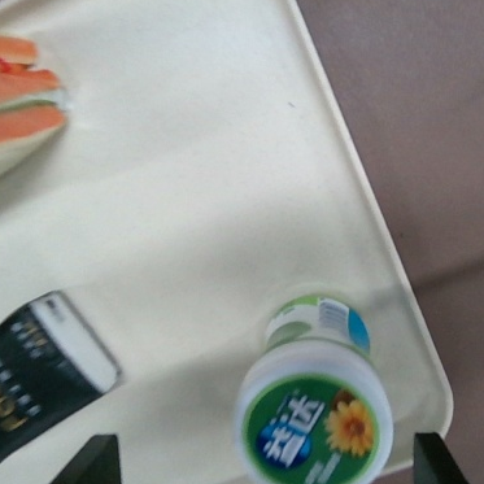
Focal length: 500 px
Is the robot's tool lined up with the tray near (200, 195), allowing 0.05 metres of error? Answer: No
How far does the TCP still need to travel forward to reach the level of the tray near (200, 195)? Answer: 3.4 inches more.
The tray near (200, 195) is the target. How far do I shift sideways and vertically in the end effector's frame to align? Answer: Move 1.5 inches to the left and 3.0 inches up.
